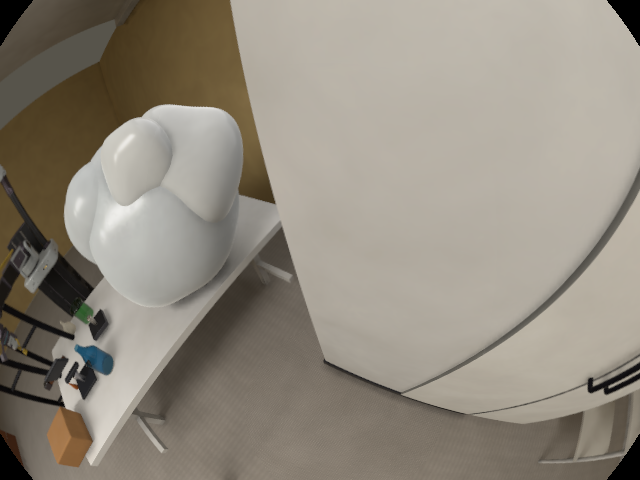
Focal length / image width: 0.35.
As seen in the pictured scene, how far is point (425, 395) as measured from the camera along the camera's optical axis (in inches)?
30.55

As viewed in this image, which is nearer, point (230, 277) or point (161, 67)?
point (230, 277)

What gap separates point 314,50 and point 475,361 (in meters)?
0.635

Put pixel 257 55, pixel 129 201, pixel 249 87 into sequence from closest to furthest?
pixel 257 55, pixel 249 87, pixel 129 201

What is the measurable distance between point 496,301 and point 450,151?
0.815ft

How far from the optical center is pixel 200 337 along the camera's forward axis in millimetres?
1371

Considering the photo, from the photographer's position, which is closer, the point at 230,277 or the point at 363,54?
the point at 363,54

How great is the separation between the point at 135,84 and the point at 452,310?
370.9 cm

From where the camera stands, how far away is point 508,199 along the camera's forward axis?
173 mm

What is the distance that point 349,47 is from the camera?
155 millimetres

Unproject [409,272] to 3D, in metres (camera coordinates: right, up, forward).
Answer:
(0.139, -0.050, 0.329)

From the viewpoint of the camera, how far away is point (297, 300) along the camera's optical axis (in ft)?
5.063

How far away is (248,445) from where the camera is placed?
0.860 metres

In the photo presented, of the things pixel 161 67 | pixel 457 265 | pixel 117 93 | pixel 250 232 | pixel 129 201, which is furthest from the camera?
pixel 117 93

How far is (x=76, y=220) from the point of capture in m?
0.331

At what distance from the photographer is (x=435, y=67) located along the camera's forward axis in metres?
0.134

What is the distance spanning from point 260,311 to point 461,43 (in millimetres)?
1637

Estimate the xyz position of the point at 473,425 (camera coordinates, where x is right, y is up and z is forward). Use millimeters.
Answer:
(894, -1081, 770)

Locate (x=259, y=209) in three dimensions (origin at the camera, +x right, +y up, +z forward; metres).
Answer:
(-0.301, 0.152, 1.086)

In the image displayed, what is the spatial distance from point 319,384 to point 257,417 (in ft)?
1.411

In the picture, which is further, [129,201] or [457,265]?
[129,201]

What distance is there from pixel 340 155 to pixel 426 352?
527 millimetres

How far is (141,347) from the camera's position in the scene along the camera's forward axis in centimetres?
60.0
